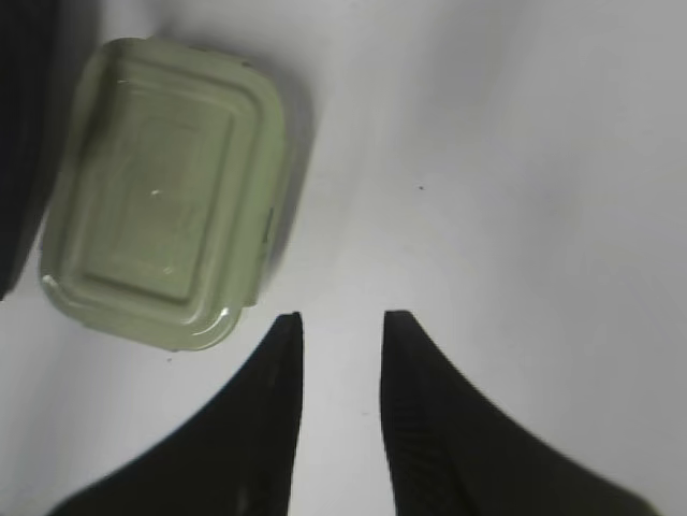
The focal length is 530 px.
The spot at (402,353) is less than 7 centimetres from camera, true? no
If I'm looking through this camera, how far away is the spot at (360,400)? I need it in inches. Depth: 12.2 inches.
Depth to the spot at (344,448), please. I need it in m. Roughly 0.310 metres.
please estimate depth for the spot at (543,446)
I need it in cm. Estimated at 7.1 centimetres.
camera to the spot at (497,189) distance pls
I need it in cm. The spot at (497,189) sits about 29.9 centimetres away.
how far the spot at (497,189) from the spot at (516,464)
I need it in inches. The distance is about 9.8 inches.
